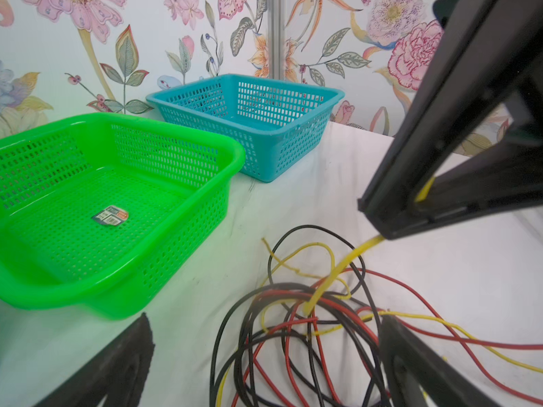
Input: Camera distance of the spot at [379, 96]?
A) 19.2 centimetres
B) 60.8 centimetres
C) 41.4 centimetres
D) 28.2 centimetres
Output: B)
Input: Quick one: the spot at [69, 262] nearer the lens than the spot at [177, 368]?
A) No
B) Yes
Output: A)
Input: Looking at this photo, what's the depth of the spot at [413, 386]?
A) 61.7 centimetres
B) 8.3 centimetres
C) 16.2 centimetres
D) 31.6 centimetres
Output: B)
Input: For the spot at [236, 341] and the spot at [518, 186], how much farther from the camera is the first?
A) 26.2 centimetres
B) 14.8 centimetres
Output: B)
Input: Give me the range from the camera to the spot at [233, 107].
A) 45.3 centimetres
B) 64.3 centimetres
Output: B)
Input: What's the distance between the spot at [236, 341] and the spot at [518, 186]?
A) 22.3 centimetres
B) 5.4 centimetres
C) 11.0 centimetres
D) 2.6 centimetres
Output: A)
